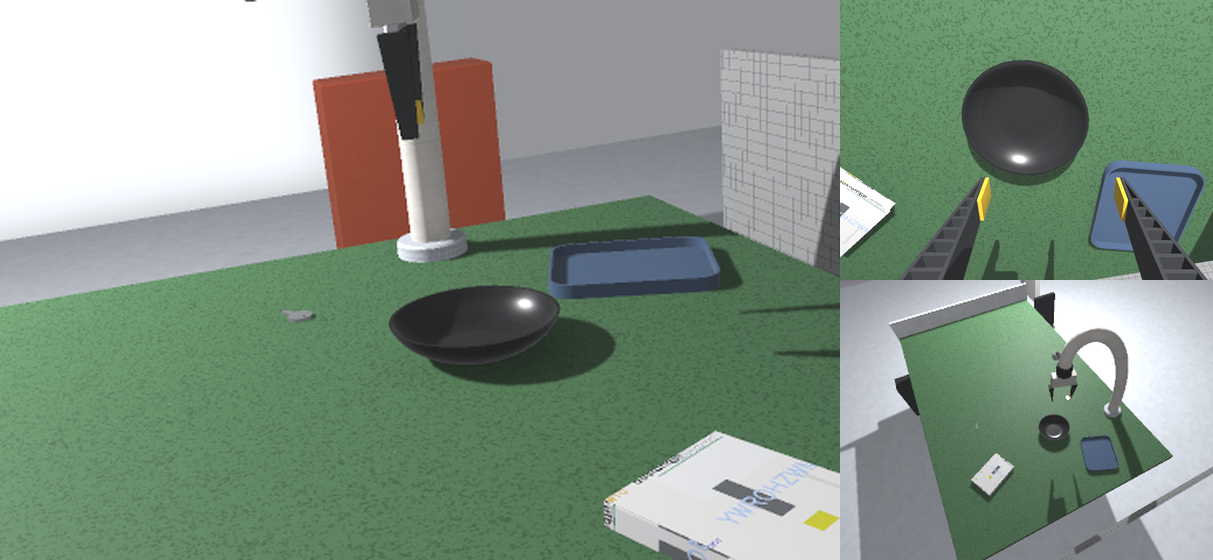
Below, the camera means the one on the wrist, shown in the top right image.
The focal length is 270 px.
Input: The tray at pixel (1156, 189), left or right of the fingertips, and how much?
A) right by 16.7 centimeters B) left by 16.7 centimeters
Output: A) right by 16.7 centimeters
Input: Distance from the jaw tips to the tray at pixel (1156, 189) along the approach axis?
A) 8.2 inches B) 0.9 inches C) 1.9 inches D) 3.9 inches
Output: A) 8.2 inches
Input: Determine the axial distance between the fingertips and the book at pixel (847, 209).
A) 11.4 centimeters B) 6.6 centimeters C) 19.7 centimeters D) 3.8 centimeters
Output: C) 19.7 centimeters
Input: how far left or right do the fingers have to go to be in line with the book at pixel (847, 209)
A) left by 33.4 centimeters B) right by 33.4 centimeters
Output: A) left by 33.4 centimeters
